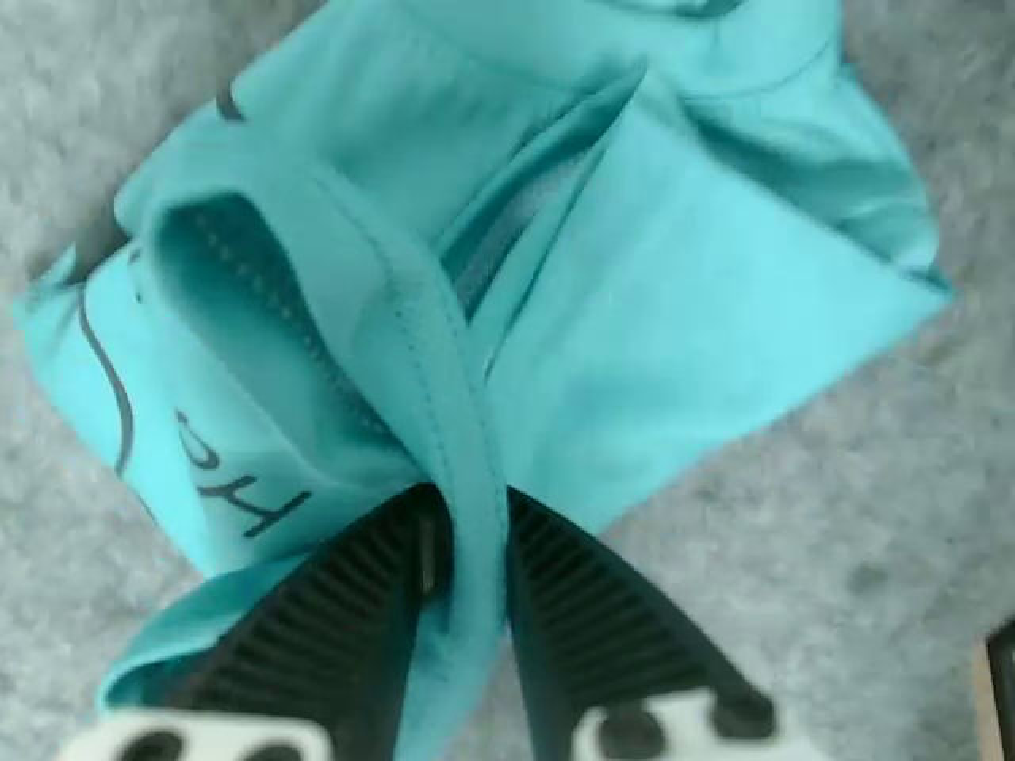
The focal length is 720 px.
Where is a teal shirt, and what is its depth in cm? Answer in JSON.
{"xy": [544, 246], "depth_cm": 14.5}
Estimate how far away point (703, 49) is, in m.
0.144
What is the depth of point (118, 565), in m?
0.208
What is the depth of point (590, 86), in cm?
14.7
